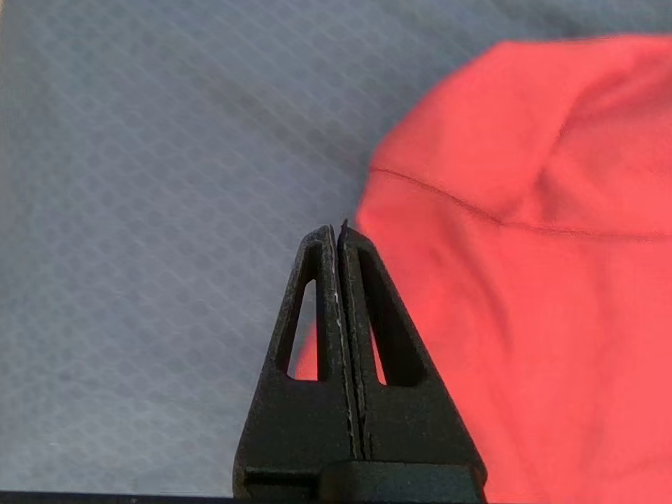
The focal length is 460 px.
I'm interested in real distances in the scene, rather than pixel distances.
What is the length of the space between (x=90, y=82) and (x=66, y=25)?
26 millimetres

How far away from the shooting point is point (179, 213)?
0.172 m

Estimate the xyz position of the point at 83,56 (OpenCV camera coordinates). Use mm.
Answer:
(-102, -79, 174)

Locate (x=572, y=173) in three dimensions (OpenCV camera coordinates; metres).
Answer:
(0.078, -0.026, 0.159)

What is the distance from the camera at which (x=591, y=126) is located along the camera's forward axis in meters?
0.160

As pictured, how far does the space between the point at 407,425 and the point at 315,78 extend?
0.137 meters

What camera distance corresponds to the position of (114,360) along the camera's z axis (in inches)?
6.72

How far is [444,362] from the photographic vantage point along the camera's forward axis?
0.523 ft

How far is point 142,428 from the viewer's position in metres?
0.171

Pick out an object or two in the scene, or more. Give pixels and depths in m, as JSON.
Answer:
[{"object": "red cloth", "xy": [547, 280], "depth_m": 0.166}]

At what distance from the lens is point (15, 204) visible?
0.586ft

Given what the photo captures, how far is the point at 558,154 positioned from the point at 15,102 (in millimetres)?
212

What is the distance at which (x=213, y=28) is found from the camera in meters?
0.173

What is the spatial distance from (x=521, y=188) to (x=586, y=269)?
39mm

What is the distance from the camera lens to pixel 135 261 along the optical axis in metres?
0.171
